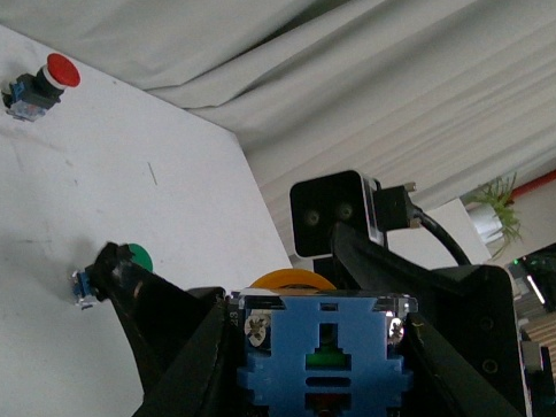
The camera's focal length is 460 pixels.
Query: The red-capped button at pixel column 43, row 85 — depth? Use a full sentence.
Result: The distance between the camera and the red-capped button at pixel column 43, row 85 comes out to 446 mm.
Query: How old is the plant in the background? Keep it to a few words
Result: Can't tell from the photo
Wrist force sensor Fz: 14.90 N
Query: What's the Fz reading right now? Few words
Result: 14.90 N
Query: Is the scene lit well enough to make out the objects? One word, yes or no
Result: Yes
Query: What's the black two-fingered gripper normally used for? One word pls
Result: Grasping
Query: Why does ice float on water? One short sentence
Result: Ice is less dense than liquid water.
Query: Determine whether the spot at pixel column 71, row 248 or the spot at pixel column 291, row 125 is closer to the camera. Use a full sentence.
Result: Weighing the spot at pixel column 71, row 248 against the spot at pixel column 291, row 125 for camera distance, the nearer is the spot at pixel column 71, row 248.
